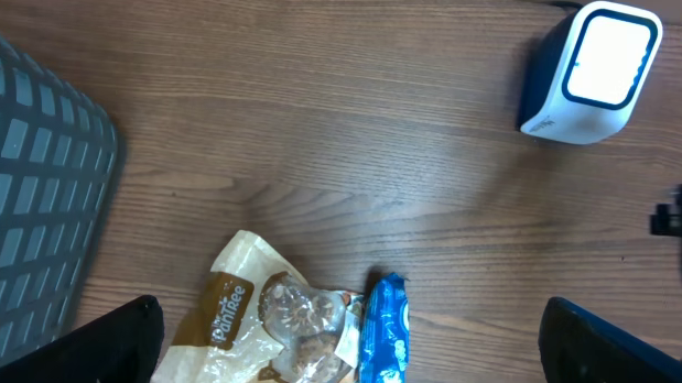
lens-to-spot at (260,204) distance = 15.6 inches
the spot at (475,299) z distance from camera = 15.6 inches
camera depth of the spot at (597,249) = 15.9 inches
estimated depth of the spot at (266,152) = 15.7 inches
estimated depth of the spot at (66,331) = 14.6 inches
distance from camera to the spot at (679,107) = 16.5 inches
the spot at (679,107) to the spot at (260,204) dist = 20.0 inches
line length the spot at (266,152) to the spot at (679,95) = 19.5 inches
